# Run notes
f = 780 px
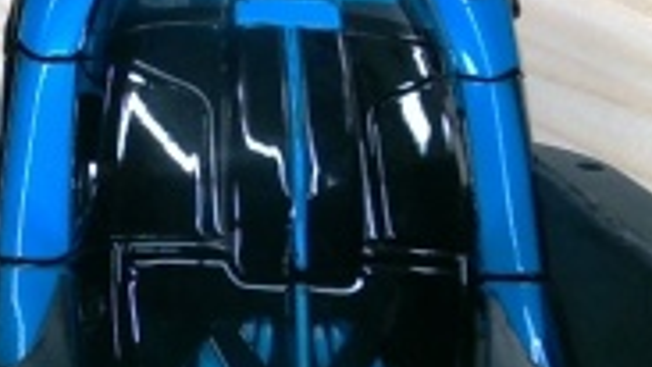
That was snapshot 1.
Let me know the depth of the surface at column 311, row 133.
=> 0.077 m
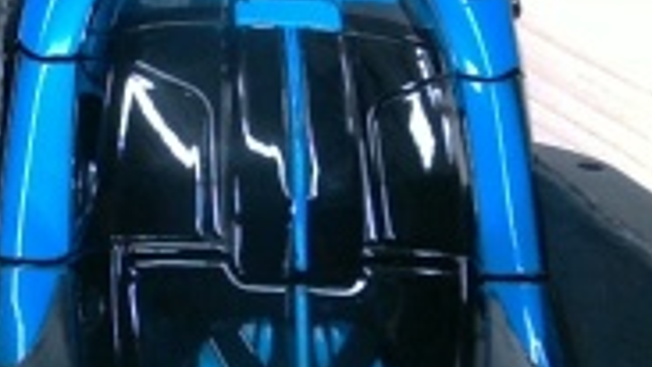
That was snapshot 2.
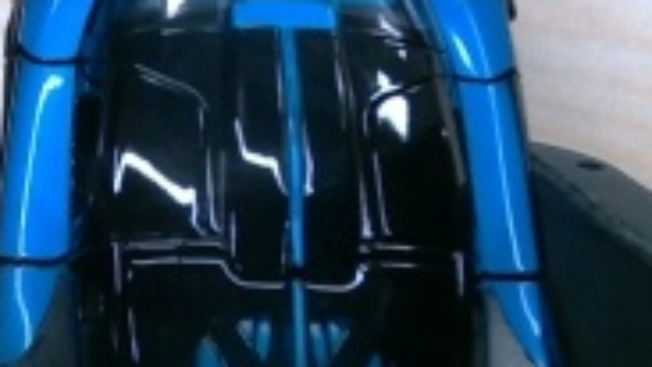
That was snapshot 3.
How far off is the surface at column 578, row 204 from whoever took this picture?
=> 0.083 m
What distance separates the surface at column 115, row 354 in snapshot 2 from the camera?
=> 0.072 m
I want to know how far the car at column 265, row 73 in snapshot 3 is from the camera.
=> 0.074 m
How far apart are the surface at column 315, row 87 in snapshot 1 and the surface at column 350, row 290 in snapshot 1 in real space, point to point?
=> 0.020 m
